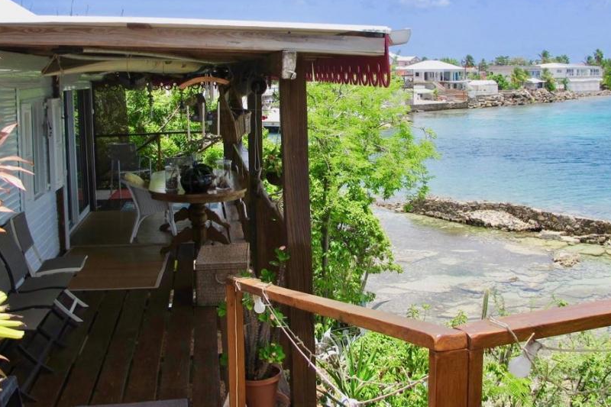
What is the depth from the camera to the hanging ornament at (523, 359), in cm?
187.6
